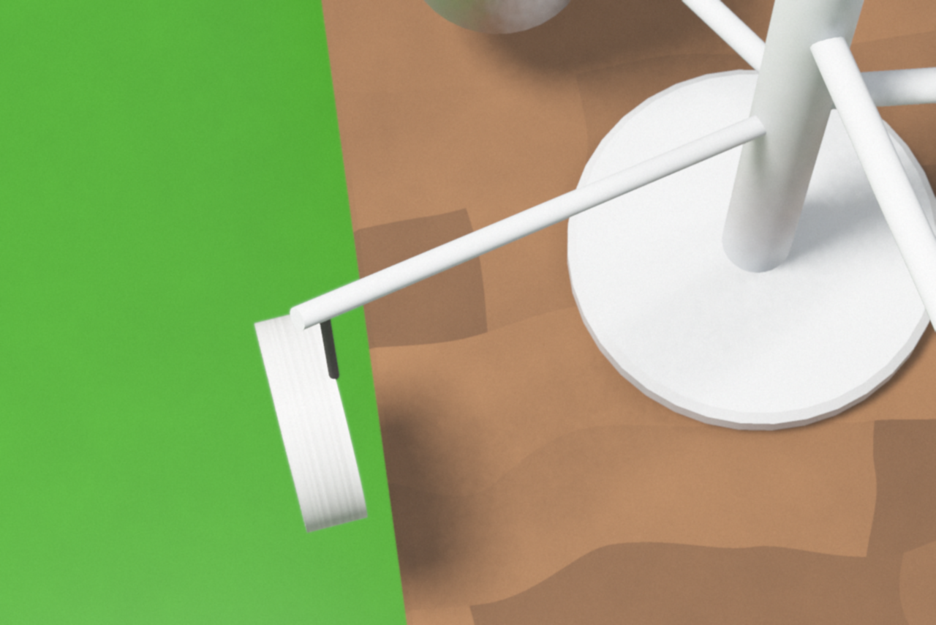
Tell me how far into the scene the spot at pixel (779, 126) sits, measured from the camera. No need to be exact.
The camera is 87 cm from the spot at pixel (779, 126).
distance from camera to the spot at pixel (733, 263)? No need to be exact.
About 99 cm from the camera.
between the spot at pixel (52, 114) and the spot at pixel (741, 115) which is further from camera
My answer is the spot at pixel (52, 114).
How far away from the viewer does the spot at pixel (279, 451) sit? No need to be exact.
Around 176 cm.
From where this photo was taken, how far away is the spot at pixel (836, 402)? No need to be exact.
About 97 cm.
Need depth of the spot at pixel (710, 119) from the camera. No need to be exact.
Depth: 101 cm.
